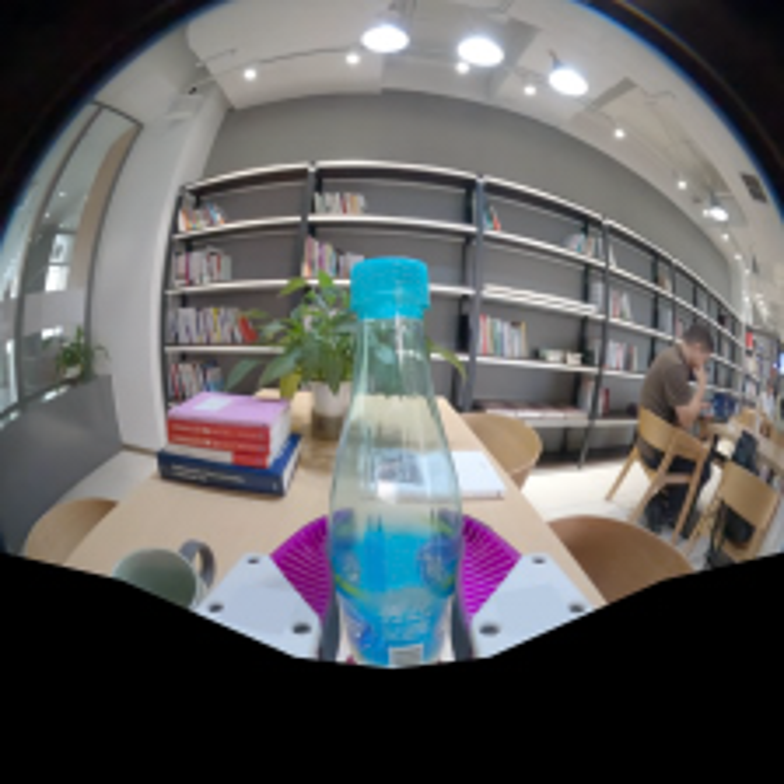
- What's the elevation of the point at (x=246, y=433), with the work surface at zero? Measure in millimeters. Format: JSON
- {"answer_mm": 101}
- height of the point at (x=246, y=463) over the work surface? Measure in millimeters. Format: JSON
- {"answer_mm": 51}
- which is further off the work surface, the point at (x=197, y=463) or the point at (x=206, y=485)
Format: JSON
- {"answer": "point at (x=197, y=463)"}
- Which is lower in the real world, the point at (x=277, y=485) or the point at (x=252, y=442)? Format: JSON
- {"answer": "point at (x=277, y=485)"}
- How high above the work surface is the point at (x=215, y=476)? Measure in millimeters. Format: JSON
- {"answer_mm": 27}
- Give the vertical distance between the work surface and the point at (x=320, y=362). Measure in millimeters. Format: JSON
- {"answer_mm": 193}
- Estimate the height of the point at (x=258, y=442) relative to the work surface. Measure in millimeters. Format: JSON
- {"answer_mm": 88}
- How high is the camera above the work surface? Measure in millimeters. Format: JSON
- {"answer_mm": 277}
